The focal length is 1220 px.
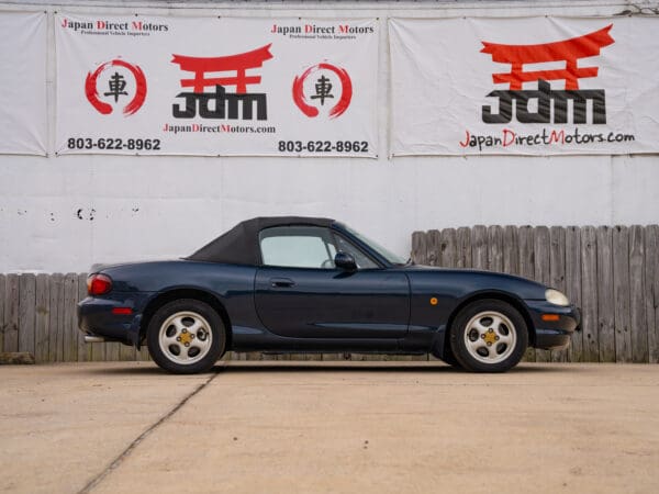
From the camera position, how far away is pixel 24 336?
13945 mm

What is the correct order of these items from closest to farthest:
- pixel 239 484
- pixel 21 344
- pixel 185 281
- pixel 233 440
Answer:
pixel 239 484 < pixel 233 440 < pixel 185 281 < pixel 21 344

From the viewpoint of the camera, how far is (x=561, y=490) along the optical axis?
492 centimetres

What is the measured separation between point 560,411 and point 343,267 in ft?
11.8

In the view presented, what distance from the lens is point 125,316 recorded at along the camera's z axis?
34.3ft

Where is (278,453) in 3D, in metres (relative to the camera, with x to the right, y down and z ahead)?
(-0.24, 0.97, 5.69)

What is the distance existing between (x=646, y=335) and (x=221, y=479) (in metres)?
9.62

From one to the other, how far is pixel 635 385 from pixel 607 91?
6.79 meters

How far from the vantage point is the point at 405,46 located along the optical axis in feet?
50.4

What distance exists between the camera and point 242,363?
12.6 m

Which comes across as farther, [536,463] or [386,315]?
[386,315]

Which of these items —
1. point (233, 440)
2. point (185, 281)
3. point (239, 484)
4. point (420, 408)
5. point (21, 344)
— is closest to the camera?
point (239, 484)

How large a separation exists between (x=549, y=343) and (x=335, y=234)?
83.8 inches

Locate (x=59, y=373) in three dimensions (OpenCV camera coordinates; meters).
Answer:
(-2.49, 1.17, 11.22)

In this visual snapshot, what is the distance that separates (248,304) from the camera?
34.4 feet

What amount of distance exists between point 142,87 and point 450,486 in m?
11.0

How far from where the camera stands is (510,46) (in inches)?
607

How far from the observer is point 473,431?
20.9 ft

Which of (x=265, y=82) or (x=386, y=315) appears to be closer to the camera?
(x=386, y=315)

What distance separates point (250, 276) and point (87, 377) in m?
1.66

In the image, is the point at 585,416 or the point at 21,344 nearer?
the point at 585,416

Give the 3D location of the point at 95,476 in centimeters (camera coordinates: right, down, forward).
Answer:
(-100, 98, 519)

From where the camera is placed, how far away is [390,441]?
6031mm
